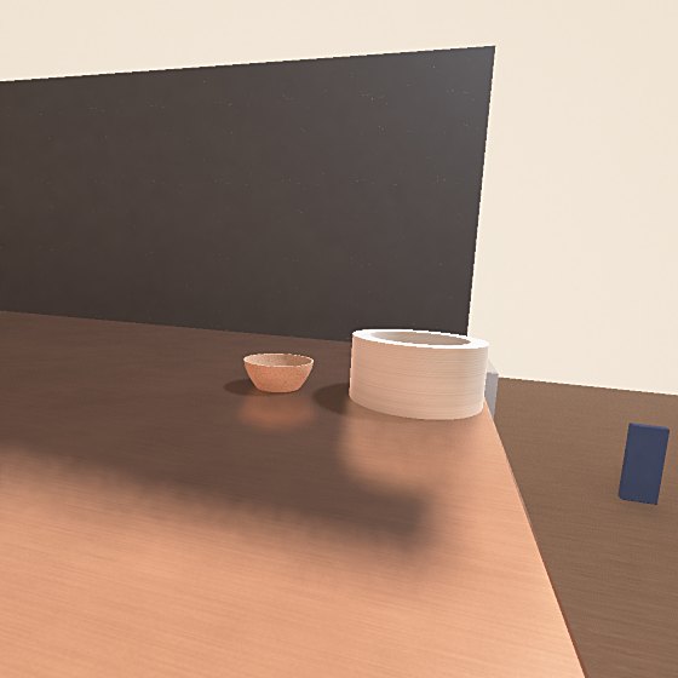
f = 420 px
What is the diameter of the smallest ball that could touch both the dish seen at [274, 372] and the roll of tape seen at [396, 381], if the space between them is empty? 3.1 centimeters.
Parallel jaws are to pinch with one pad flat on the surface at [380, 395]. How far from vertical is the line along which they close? 90 degrees.
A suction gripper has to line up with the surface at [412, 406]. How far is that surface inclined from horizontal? 90 degrees.
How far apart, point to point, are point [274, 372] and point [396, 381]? 9.2 centimeters.
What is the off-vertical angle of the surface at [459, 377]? 0 degrees.
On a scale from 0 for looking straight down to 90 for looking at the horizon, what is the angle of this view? 82 degrees.
